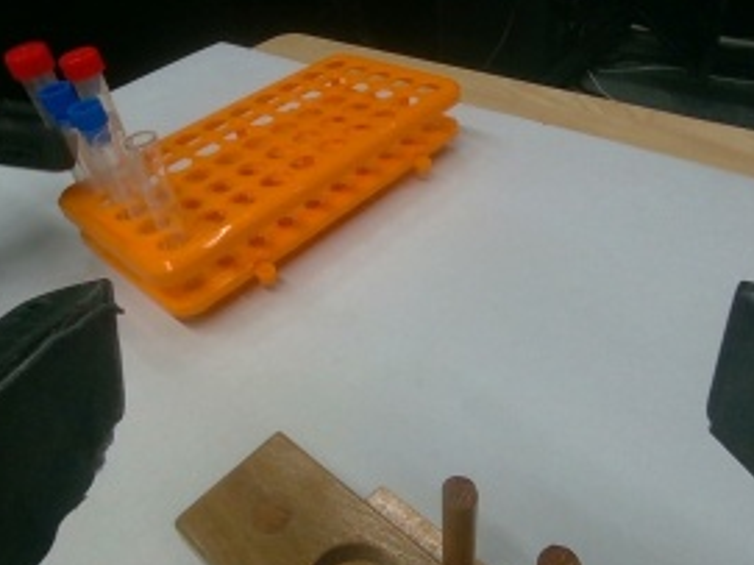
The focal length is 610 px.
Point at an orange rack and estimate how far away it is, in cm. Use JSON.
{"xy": [307, 148], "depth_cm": 36.0}
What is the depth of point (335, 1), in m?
1.696
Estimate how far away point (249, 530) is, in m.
0.142
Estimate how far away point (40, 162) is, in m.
0.324
